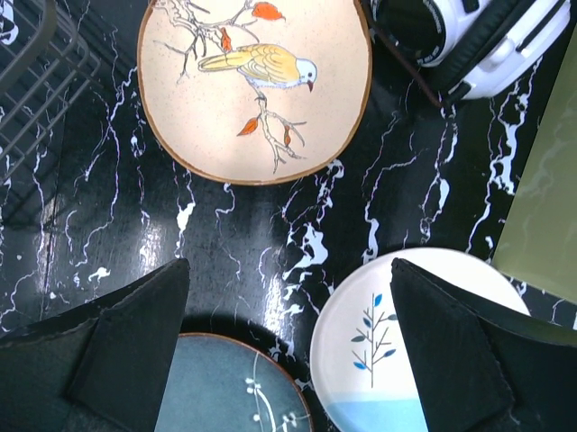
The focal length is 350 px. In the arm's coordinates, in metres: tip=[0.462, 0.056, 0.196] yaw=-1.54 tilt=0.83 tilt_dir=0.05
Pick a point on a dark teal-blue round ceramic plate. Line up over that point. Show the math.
Dark teal-blue round ceramic plate: at (225, 387)
Going straight down, the gripper lands at: (294, 231)
Gap right in the image ≈ -0.067 m
Gap up in the image ≈ -0.151 m
Image right, in the arm's axes = (cos(yaw), sin(yaw)) = (cos(-1.54), sin(-1.54)) = (0.031, -1.000)
Image up, in the arm's axes = (-sin(yaw), cos(yaw)) = (1.000, 0.031)
Move = gap right × image right + gap up × image up = -0.067 × (0.031, -1.000) + (-0.151) × (1.000, 0.031) = (-0.153, 0.062) m
Goal = tip + move = (0.462, 0.056) + (-0.153, 0.062) = (0.309, 0.118) m
Length of the move = √((-0.153)² + 0.062²) = 0.165 m
Already lined up (within 0.02 m)? 0.165 ≥ 0.02, so no
